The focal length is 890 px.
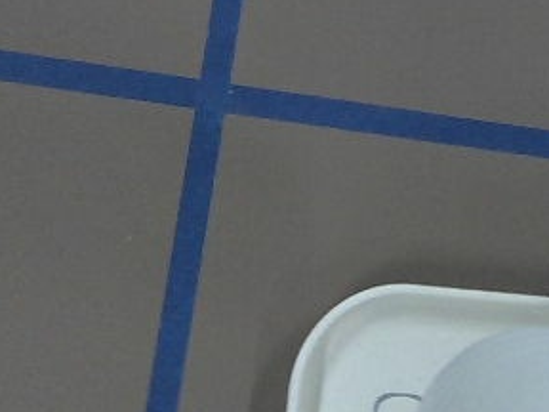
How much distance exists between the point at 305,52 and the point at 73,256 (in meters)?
0.101

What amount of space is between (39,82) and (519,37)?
6.45 inches

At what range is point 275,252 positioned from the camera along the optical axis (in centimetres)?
29.7

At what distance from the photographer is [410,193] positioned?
0.985 ft

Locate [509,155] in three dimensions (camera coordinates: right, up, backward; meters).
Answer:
(0.082, 0.017, -0.302)

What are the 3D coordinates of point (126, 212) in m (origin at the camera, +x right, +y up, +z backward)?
(-0.048, -0.002, -0.295)

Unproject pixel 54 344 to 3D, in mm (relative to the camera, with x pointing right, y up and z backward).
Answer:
(-69, -43, -293)

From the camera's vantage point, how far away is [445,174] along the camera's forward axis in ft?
0.988

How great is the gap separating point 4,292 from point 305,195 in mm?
100

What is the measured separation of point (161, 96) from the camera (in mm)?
297

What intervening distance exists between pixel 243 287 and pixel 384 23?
101 mm

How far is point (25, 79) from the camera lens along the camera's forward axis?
0.295 meters

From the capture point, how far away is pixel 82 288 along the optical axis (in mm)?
294

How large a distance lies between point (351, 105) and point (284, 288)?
6.5 cm

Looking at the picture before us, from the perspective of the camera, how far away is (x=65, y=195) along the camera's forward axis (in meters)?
0.294

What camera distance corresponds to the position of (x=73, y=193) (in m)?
0.295

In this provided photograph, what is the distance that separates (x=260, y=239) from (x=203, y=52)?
0.214 feet

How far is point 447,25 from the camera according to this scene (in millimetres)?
302
